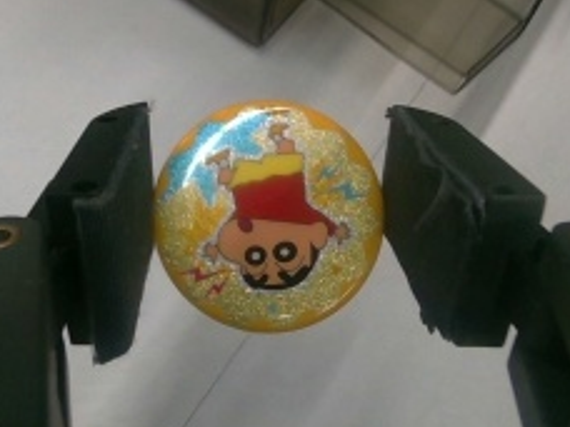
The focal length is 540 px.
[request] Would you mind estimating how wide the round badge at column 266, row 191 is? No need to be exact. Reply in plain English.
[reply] Edge to edge, the round badge at column 266, row 191 spans 4 cm.
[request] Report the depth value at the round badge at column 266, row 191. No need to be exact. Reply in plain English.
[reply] From where the picture was taken, the round badge at column 266, row 191 is about 9 cm away.
